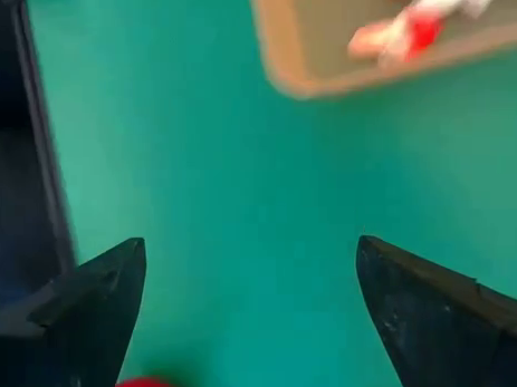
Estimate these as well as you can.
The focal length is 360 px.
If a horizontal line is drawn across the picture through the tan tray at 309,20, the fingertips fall below it.
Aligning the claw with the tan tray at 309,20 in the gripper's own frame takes 43 mm right and 76 mm up.
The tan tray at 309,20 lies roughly 169 mm from the fingertips.
